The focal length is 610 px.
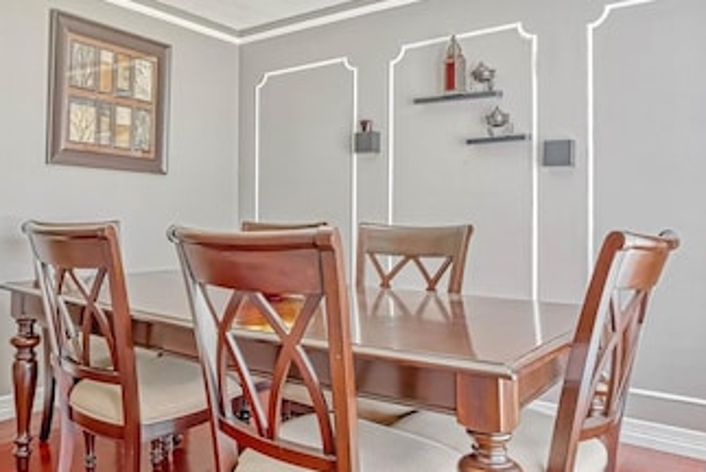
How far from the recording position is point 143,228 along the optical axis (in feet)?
11.5

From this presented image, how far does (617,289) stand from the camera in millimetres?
1342

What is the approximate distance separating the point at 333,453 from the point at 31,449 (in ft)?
5.76

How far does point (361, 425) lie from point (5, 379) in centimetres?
207

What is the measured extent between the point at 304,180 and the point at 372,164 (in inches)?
19.3

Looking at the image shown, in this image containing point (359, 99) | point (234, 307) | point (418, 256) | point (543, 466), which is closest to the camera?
point (234, 307)

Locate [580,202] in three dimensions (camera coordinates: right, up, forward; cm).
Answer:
(101, 17, 303)

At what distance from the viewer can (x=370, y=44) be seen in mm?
3628

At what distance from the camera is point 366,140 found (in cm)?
362

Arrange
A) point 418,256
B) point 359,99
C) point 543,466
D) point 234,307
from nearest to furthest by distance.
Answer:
point 234,307, point 543,466, point 418,256, point 359,99

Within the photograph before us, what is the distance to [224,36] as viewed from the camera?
403 centimetres

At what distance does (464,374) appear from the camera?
1231 mm

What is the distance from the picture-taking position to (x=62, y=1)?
2.96 m

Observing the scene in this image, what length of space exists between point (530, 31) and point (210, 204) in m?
2.14

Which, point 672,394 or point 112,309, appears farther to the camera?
point 672,394

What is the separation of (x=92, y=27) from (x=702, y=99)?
2.91 metres

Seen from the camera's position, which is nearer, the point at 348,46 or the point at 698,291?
the point at 698,291

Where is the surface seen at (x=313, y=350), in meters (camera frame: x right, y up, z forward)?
(-0.10, -0.26, 1.42)

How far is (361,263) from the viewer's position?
103 inches

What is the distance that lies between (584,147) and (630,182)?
9.7 inches

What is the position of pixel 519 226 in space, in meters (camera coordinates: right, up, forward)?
(0.78, 0.06, 3.18)

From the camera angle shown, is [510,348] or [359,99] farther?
[359,99]

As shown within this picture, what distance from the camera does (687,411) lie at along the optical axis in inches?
112
